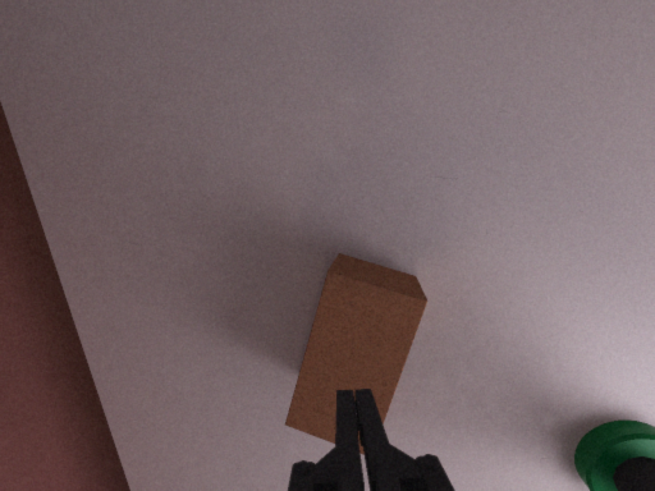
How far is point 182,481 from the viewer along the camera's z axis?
0.397 metres

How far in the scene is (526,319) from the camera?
0.290 meters

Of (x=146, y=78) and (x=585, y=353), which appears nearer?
(x=585, y=353)

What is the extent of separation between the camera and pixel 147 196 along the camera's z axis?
33.6 cm

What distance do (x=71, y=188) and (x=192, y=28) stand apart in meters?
0.231

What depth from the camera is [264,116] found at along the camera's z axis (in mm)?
300

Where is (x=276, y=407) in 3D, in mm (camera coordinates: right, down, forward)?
(-60, 193, 354)

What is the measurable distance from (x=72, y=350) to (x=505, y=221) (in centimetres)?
68.4

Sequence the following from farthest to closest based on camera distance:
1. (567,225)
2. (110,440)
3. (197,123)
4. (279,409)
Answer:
(110,440) > (279,409) > (197,123) > (567,225)

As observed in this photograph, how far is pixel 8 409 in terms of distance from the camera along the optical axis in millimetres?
420

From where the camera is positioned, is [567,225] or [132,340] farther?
[132,340]

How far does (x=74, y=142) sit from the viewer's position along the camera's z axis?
13.39 inches

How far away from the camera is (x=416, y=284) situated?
26.9cm

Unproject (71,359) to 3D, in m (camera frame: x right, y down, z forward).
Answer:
(-0.440, 0.196, 0.510)

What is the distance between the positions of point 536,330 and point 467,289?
0.077 metres

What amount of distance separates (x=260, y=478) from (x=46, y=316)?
43.0 cm

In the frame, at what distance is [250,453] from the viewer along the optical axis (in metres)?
0.371
